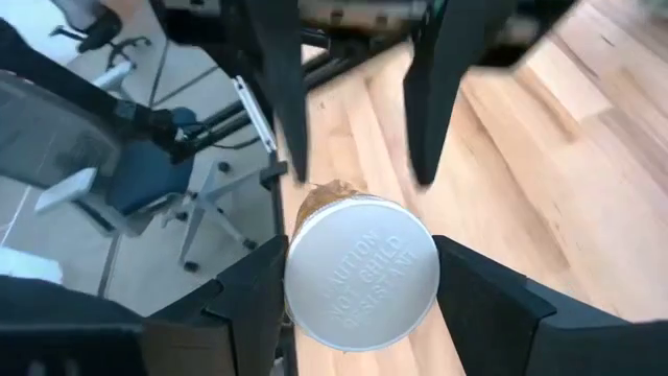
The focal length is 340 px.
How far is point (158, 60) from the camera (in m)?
3.59
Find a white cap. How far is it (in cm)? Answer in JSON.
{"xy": [362, 271], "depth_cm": 9.0}
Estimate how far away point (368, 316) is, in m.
0.09
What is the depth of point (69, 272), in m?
2.35
